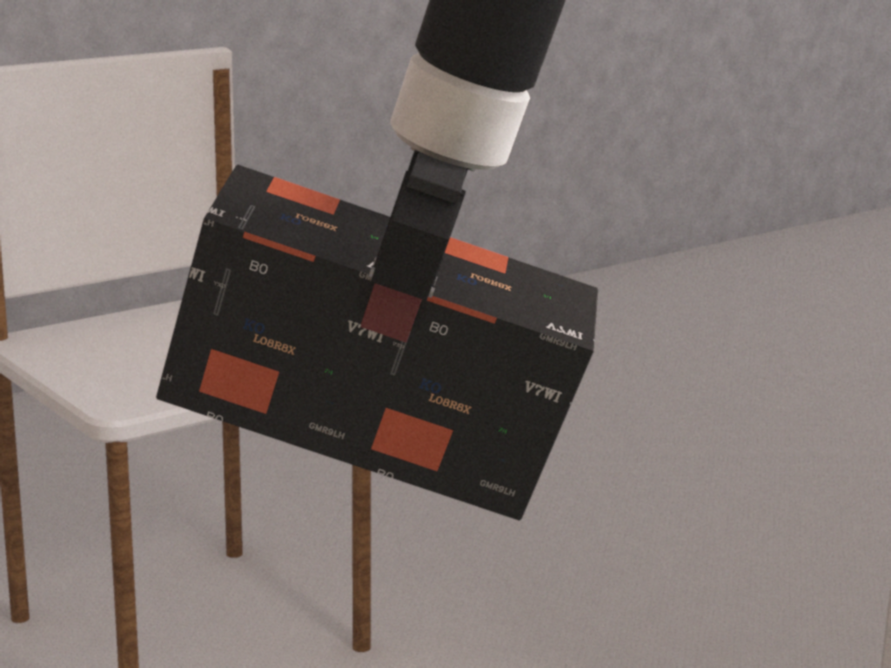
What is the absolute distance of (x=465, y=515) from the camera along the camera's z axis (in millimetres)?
2812

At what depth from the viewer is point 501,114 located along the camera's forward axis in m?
0.69

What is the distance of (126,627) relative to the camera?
2.08 metres

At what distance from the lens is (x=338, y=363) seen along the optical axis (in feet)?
2.39

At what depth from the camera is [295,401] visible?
0.74 m

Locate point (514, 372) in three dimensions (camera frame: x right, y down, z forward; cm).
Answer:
(3.2, 1.8, 72.0)

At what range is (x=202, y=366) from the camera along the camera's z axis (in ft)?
2.42

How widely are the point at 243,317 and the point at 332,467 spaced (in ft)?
7.54

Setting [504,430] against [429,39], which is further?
[504,430]

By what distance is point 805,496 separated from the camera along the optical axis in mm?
2915

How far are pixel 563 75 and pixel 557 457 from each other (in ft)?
4.40

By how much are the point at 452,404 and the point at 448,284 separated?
0.187 ft

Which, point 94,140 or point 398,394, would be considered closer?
point 398,394

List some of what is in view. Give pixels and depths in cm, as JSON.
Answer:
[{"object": "box", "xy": [363, 385], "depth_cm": 73.3}]

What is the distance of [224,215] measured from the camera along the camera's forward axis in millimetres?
708

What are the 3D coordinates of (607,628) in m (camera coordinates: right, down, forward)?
(0.252, 0.457, 2.435)

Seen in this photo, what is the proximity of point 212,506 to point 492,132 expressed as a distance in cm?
221.8
